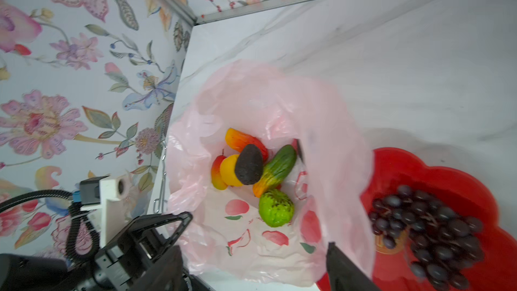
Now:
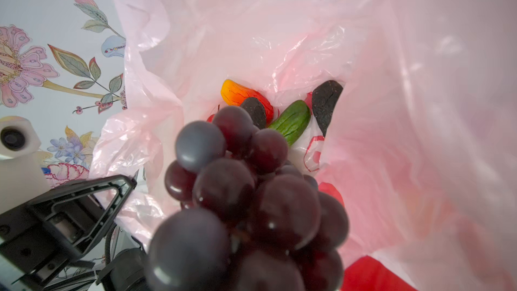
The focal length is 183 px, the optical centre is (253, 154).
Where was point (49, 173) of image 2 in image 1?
hidden
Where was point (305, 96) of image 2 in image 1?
[291, 140]
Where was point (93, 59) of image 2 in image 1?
[115, 113]
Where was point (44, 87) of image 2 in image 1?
[75, 140]
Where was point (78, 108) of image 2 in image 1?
[100, 154]
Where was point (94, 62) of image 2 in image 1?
[116, 116]
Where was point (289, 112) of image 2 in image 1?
[280, 154]
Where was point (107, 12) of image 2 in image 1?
[128, 76]
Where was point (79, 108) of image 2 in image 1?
[100, 154]
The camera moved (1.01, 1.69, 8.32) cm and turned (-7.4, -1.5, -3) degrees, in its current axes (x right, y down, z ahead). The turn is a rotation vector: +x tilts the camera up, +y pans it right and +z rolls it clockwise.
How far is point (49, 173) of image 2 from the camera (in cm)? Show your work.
In image 1: hidden, so can't triangulate
Depth by eye ≈ 46.7 cm
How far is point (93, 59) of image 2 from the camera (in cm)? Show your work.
In image 1: (115, 113)
Lens distortion: small, but non-square pixels can throw off triangulation
Depth by eye ≈ 46.7 cm
